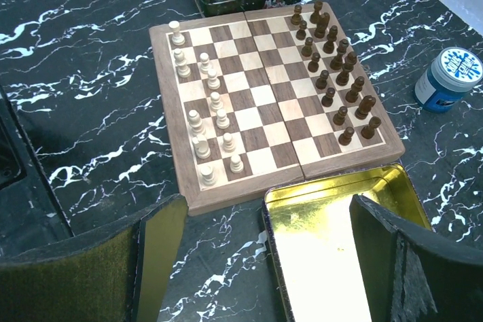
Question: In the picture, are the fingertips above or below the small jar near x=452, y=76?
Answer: below

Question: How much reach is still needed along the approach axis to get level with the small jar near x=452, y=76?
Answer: 25.4cm

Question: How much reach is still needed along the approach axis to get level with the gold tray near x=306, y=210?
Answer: 10.7cm

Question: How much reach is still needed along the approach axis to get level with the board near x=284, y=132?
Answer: 19.2cm

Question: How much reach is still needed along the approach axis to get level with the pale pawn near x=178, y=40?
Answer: 32.1cm

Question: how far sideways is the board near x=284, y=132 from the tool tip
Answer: right 1.4cm

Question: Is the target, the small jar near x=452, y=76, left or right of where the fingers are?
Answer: right

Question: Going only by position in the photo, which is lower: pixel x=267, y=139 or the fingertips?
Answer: the fingertips

